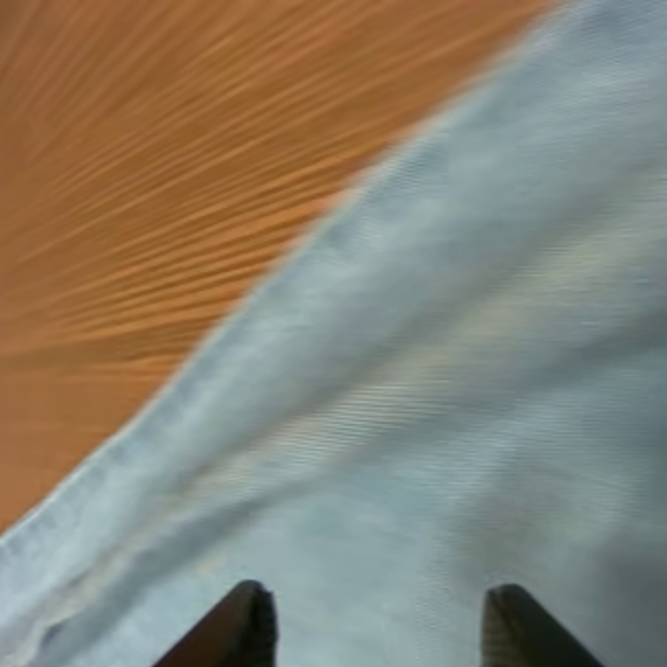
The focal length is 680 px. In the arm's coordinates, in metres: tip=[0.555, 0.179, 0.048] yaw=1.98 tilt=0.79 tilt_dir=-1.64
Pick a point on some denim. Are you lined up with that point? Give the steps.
Denim: pixel (628, 372)
Spot straight below the gripper: (552, 530)
Gap right in the picture ~ 0.014 m
Gap up in the picture ~ 0.032 m
Picture right, in the arm's axes = (cos(yaw), sin(yaw)) = (cos(1.98), sin(1.98)) = (-0.398, 0.917)
Picture up, in the arm's axes = (-sin(yaw), cos(yaw)) = (-0.917, -0.398)
Move = gap right * picture right + gap up * picture up = 0.014 * (-0.398, 0.917) + 0.032 * (-0.917, -0.398) = (-0.035, 0.000) m
Target = tip + move = (0.555, 0.179) + (-0.035, 0.000) = (0.520, 0.179) m
Distance to move = sqrt((-0.035)**2 + 0.000**2) = 0.035 m
Lined up (within 0.02 m)? 0.035 >= 0.02, so no
